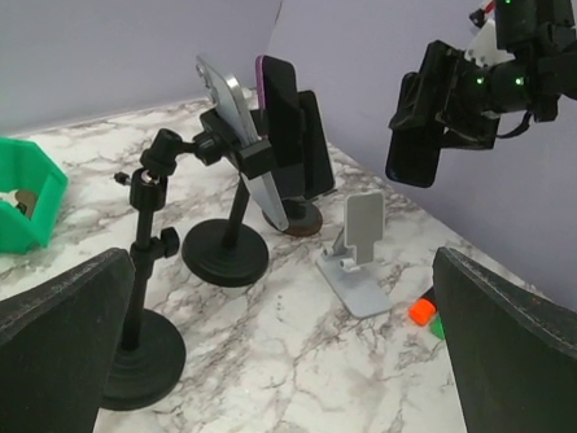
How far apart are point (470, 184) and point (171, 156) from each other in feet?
2.026

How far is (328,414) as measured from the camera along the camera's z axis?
0.532 metres

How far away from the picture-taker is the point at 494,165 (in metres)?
0.815

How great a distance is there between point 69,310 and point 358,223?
0.547 meters

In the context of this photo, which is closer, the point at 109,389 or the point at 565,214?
the point at 109,389

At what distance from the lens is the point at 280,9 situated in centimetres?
99.9

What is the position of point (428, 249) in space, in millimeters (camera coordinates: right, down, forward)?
(223, 52, 802)

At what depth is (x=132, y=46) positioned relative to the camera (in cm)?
80.0

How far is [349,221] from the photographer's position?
63.3 cm

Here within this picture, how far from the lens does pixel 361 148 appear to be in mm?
979

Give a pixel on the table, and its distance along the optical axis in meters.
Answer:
(276,398), 0.529 meters

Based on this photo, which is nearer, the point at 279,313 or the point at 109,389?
the point at 109,389

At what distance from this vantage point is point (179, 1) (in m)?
0.813

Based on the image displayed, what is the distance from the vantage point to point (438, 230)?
85.4cm

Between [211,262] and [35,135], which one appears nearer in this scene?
[211,262]

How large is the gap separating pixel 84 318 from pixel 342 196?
0.745 metres

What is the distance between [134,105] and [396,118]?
46.7cm

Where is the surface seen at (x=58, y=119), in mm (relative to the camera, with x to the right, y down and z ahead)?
(-353, -149, 786)
